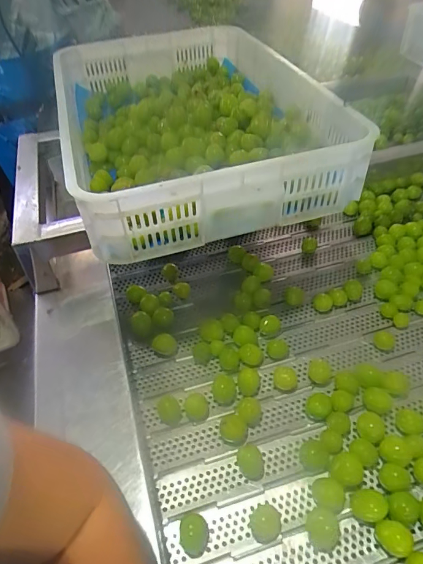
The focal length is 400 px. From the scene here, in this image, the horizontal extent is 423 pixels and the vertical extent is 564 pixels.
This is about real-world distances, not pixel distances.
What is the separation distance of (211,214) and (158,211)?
0.242 feet

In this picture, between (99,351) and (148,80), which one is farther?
(148,80)

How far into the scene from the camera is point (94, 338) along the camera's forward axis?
56.2 cm

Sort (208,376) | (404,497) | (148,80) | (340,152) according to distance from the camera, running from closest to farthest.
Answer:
(404,497) → (340,152) → (208,376) → (148,80)

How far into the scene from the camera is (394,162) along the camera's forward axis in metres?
0.807

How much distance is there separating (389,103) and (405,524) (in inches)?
39.31

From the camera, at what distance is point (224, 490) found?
0.467 m

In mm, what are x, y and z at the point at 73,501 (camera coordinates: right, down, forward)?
(-95, 152, 276)

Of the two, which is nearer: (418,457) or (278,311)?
(418,457)

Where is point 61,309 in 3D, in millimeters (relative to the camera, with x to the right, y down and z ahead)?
(-233, 43, 623)

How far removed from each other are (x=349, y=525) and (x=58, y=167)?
0.774 m

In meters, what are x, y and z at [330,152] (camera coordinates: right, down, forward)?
(0.148, -0.160, 0.497)

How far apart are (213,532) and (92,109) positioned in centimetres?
76.7

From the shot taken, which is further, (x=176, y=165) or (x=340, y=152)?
(x=176, y=165)

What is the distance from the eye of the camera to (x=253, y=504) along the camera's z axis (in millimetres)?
454

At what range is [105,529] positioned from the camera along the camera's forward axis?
0.933ft

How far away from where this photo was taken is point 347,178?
1.719 ft

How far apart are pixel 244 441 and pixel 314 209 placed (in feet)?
1.047

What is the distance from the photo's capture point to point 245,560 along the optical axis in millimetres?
419

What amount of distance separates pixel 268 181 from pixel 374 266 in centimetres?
31.8

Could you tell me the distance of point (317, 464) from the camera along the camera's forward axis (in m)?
0.475

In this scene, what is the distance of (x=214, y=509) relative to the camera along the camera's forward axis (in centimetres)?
45.3

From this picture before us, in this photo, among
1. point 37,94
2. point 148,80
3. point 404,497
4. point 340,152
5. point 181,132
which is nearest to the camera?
point 404,497
